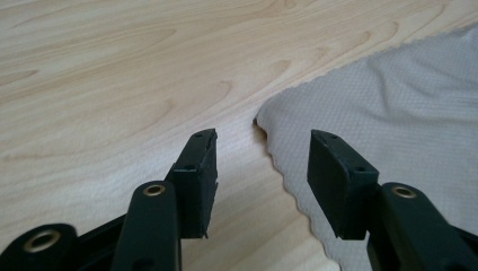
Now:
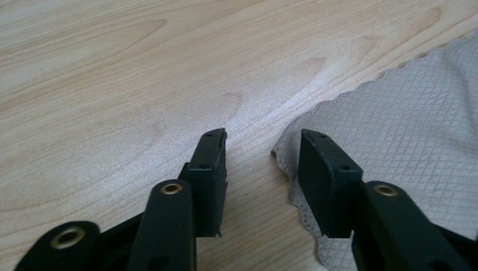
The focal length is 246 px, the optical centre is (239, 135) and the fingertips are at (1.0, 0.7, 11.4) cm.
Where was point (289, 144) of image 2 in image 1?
[265, 115]
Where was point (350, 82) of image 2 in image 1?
[307, 77]
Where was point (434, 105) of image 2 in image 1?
[361, 93]
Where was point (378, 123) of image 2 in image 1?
[325, 104]
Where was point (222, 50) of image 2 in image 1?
[217, 52]
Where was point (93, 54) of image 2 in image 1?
[121, 51]
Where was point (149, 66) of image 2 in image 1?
[163, 60]
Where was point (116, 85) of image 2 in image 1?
[139, 72]
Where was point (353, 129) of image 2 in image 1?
[308, 107]
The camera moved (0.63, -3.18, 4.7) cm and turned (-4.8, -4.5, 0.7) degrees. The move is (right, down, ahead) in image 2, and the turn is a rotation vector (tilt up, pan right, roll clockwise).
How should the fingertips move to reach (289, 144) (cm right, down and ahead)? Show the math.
In image 1: (265, 115)
Lens distortion: small
Without the rotation = (265, 115) rotated by (4.8, 4.5, -0.7) degrees = (285, 93)
Parallax in y = 93 − 144 = -51 px
Pixels from centre = 93 − 135 = -42 px
Depth = (focal length × move down − pixels from centre × move ahead) ÷ parallax = (246 × (-3.18) − (-42) × 4.7) ÷ (-51) = (-782.28 − (-197.4)) ÷ (-51) = -584.88 ÷ (-51) = 11.5 cm
Right of the camera = (x − centre x) × depth ÷ focal length = (289 − 239) × 11.5 ÷ 246 = 2.3 cm
Down from the camera = (y − centre y) × depth ÷ focal length = (144 − 135) × 11.5 ÷ 246 = 0.4 cm
From the fingertips = (right, down, depth) − fingertips = (2.3, 0.4, 11.5) − (1.0, 0.7, 11.4) = (1.3, -0.3, 0.1) cm
Would the fingertips close on that exact spot? yes
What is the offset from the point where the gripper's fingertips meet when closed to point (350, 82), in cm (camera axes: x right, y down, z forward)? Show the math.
In image 1: (307, 77)
Lens distortion: small
Without the rotation = (307, 77) rotated by (4.8, 4.5, -0.7) degrees = (329, 52)
Parallax in y = 52 − 82 = -30 px
Pixels from centre = 52 − 135 = -83 px
Depth = (focal length × move down − pixels from centre × move ahead) ÷ parallax = (246 × (-3.18) − (-83) × 4.7) ÷ (-30) = (-782.28 − (-390.1)) ÷ (-30) = -392.18 ÷ (-30) = 13.1 cm
Right of the camera = (x − centre x) × depth ÷ focal length = (350 − 239) × 13.1 ÷ 246 = 5.9 cm
Down from the camera = (y − centre y) × depth ÷ focal length = (82 − 135) × 13.1 ÷ 246 = -2.8 cm
From the fingertips = (right, down, depth) − fingertips = (5.9, -2.8, 13.1) − (1.0, 0.7, 11.4) = (4.9, -3.5, 1.7) cm
Would the fingertips close on that exact spot? no
